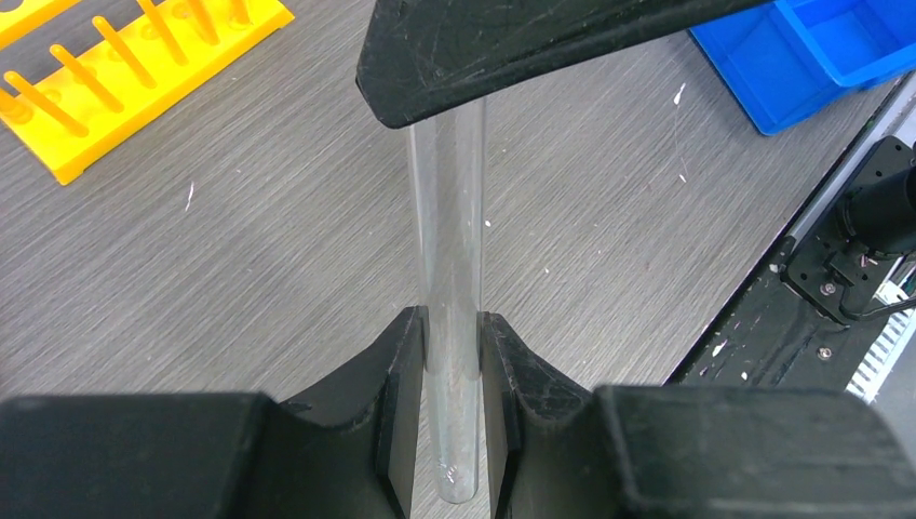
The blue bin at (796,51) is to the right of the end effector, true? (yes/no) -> yes
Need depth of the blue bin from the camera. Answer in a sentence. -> It's roughly 37.9 centimeters from the lens.
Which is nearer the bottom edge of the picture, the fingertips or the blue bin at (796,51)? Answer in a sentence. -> The fingertips are nearer the bottom of the picture than the blue bin at (796,51).
